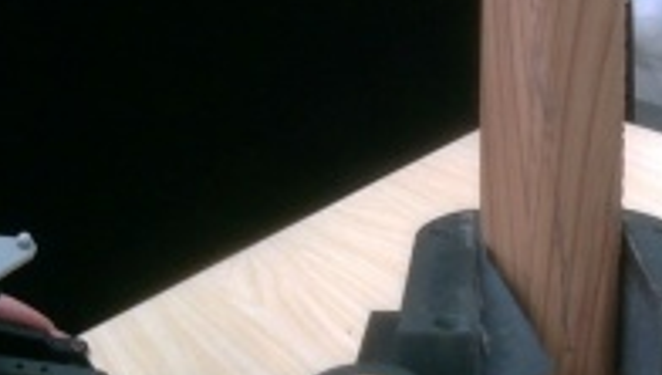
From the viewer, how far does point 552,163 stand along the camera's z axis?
0.086m

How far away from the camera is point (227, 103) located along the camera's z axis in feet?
4.331

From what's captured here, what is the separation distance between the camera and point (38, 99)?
117.6cm

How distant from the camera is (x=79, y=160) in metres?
1.228

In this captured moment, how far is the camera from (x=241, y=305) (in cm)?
56.6

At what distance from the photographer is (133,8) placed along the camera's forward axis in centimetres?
120.9

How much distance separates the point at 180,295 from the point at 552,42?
1.793 feet

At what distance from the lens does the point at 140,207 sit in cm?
129.6

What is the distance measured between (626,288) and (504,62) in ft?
0.108

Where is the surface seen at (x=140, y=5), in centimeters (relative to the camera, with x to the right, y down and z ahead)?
(-28.0, -27.7, 121.1)

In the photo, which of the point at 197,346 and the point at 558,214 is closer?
the point at 558,214

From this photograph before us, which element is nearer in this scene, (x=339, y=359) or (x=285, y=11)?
(x=339, y=359)

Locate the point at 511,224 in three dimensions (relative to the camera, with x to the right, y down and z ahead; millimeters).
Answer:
(23, 5, 90)

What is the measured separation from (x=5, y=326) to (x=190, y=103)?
0.947 m

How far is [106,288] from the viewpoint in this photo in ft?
4.268

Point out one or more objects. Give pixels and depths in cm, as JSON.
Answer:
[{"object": "wooden handle", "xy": [548, 123], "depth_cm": 8.6}]

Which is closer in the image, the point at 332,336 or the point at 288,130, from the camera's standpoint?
the point at 332,336

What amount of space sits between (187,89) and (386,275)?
81.5 cm
